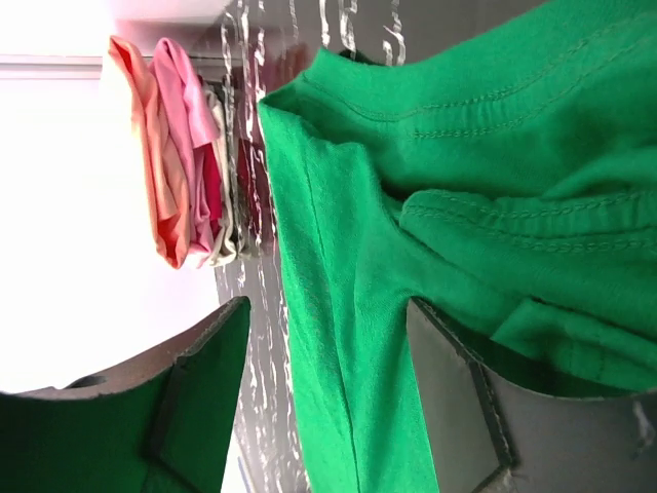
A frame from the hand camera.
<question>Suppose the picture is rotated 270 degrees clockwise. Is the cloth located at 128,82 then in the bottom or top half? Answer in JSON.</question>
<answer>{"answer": "bottom"}</answer>
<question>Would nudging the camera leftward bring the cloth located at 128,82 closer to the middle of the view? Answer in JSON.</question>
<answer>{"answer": "yes"}</answer>
